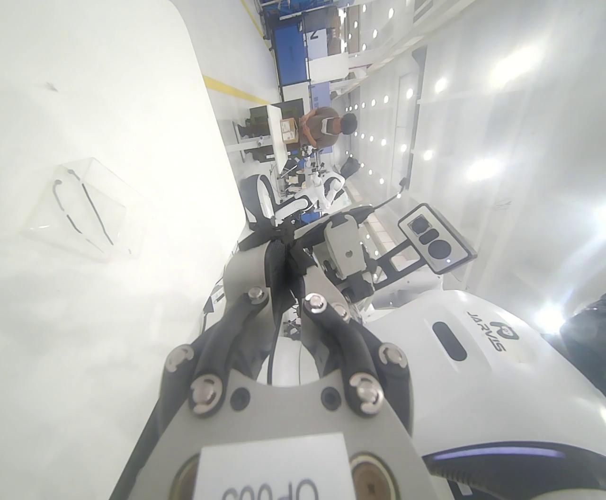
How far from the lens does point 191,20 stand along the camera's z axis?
6.003 feet

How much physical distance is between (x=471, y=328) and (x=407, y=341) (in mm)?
99

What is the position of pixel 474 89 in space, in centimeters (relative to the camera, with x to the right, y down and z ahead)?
(298.8, -259.1, 345.0)

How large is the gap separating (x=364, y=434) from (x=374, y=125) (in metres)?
7.561

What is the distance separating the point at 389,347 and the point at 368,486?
0.039 m

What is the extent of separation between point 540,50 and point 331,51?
4237mm

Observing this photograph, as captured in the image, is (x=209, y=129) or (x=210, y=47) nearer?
(x=209, y=129)

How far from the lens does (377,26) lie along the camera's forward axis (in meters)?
5.251

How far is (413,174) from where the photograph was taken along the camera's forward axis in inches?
196.44

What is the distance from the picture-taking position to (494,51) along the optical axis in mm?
3107

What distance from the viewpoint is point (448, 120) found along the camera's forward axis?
397.1cm

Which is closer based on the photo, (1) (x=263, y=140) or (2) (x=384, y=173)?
(1) (x=263, y=140)

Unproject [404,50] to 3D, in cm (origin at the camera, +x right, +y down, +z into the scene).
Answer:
(258.8, -454.1, 484.6)

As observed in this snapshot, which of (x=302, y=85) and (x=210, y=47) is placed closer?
(x=210, y=47)

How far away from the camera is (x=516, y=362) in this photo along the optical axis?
0.971 feet

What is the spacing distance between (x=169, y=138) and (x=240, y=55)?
363.7 centimetres

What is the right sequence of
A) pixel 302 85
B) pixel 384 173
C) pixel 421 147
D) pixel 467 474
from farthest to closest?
1. pixel 384 173
2. pixel 302 85
3. pixel 421 147
4. pixel 467 474

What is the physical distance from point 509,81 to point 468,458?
4.672 metres

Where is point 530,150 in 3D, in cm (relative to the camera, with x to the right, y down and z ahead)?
(315.9, -129.0, 279.3)

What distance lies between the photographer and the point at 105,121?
30.7 cm

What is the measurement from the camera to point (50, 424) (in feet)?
0.692

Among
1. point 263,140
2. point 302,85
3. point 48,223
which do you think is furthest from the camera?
point 302,85

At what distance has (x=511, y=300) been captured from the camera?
3.207 meters
